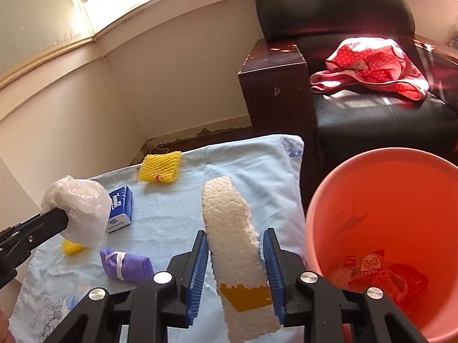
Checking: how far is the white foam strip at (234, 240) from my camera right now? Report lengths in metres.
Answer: I'd estimate 0.110 m.
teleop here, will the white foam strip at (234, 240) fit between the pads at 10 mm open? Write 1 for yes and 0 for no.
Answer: 0
